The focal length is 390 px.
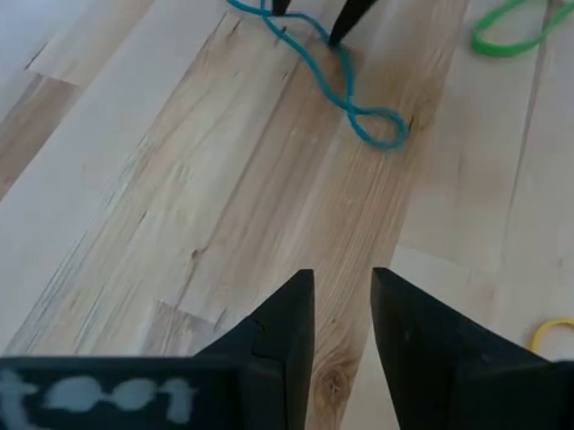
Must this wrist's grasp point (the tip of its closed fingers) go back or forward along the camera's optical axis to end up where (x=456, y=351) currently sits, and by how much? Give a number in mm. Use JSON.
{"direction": "back", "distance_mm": 48}

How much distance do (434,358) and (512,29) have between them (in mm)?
221

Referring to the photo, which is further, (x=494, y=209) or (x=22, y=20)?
(x=22, y=20)

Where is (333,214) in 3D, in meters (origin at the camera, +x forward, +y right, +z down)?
(0.173, 0.021, 0.000)

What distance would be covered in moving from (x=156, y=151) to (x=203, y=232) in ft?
0.164

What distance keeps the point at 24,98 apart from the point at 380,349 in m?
0.217

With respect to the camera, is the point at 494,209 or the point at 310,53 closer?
the point at 494,209

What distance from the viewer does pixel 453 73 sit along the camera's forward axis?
0.660ft

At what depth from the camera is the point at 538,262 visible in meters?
0.158

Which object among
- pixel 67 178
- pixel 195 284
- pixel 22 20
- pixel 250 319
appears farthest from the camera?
pixel 22 20

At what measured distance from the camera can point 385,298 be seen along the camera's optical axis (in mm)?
91

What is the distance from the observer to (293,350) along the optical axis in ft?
0.210

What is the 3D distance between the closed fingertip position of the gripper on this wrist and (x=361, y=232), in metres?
0.063

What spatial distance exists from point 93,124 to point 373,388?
0.179 meters

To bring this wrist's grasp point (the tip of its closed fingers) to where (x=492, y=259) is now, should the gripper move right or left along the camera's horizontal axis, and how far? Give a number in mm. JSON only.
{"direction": "right", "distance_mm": 71}

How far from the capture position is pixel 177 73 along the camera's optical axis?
210 millimetres

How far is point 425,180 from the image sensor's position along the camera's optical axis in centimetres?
17.6

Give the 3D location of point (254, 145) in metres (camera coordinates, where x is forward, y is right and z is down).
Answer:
(0.189, -0.016, -0.034)

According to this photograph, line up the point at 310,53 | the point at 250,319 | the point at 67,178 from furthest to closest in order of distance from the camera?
the point at 310,53, the point at 67,178, the point at 250,319

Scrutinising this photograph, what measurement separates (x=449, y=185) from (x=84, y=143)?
0.176 metres

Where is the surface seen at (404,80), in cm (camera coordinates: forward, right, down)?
(20.1, 6.2, -7.1)

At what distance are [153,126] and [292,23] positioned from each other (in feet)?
0.322

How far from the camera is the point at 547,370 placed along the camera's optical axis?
0.040 meters

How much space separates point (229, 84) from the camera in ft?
0.675

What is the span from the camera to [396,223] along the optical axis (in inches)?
6.65

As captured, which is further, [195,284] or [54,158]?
[54,158]

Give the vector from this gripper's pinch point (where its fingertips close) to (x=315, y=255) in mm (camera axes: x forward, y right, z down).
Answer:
(57, -5, -3)
